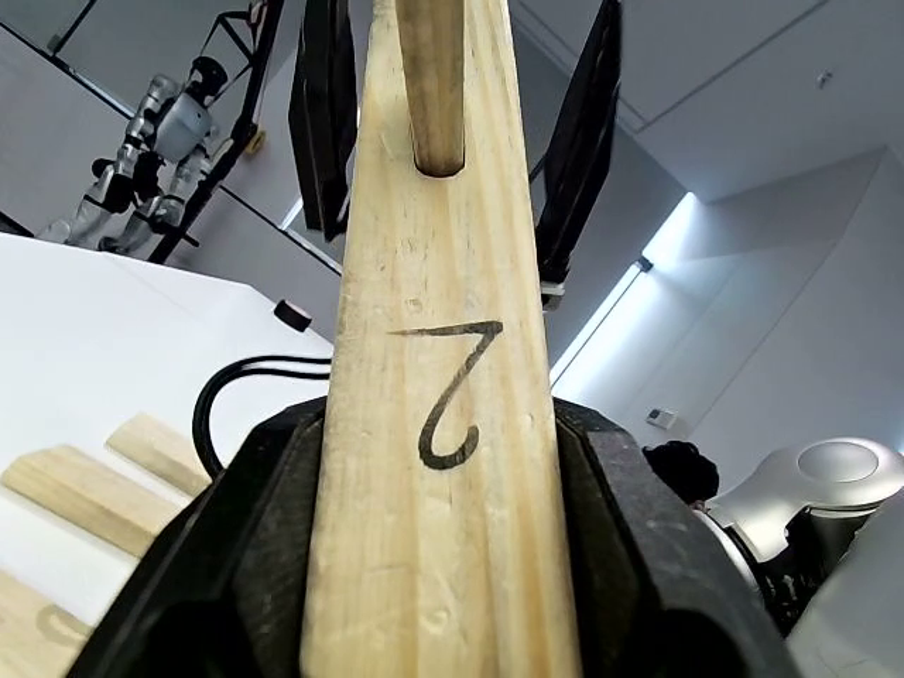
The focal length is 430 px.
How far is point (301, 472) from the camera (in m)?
0.070
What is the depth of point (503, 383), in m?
0.080
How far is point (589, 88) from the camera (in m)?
0.108
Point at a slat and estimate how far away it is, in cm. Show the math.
Position in the image: (61, 479)
Edge pixels: (73, 522), (105, 466)
Span in pixels = sqrt((105 - 73)^2 + (522 - 466)^2) = 64 px
Actual span ≈ 3.9 cm
Depth = focal length * actual span / span in pixels = 430 * 3.9 / 64 = 26.2 cm
